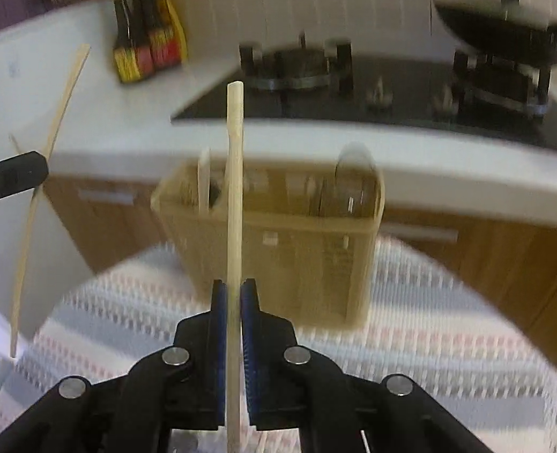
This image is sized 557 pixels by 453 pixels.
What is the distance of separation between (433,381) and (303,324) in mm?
144

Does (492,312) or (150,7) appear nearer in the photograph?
(492,312)

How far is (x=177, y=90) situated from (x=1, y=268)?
0.531 m

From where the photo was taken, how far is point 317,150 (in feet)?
1.195

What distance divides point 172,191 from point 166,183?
0.010 m

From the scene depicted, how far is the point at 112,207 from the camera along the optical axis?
0.544 meters

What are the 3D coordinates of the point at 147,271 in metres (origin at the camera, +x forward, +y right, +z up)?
(0.403, -0.169, -0.060)

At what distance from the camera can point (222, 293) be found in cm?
11.1

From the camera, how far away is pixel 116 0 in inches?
23.15

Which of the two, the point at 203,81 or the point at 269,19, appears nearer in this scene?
the point at 203,81

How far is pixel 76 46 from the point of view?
1.932 feet

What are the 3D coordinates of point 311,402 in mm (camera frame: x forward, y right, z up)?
(68, 9, -40)

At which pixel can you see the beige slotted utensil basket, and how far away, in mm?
(289, 239), 240 mm

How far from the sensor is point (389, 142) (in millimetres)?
365

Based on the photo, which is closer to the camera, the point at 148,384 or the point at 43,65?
the point at 148,384

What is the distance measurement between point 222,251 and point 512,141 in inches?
15.53

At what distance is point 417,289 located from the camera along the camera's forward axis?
336 millimetres

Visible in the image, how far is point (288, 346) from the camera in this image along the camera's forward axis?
8.9 cm
